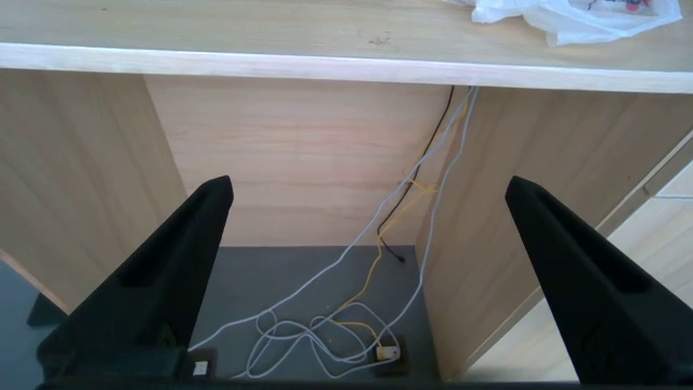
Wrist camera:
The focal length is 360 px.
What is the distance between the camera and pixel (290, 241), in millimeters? Somewhere near 1231 millimeters.
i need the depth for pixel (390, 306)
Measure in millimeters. It's about 1131 millimeters away.
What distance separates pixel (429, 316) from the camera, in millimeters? It's 1102 millimeters away.
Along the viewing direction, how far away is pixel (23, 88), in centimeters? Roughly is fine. I'd estimate 46 centimeters.
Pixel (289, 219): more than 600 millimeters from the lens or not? Yes
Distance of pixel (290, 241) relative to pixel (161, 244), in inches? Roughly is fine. Around 45 inches.
